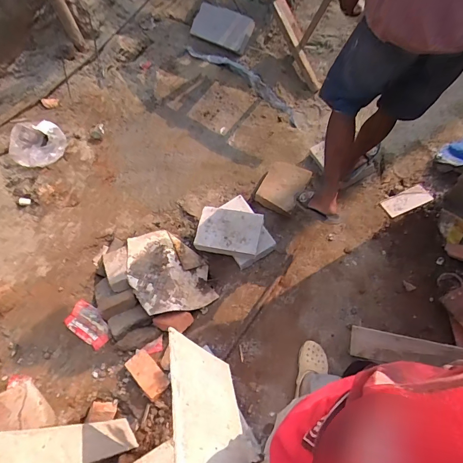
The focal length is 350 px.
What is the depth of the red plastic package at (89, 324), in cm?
160.7
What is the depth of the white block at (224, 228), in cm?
163.2
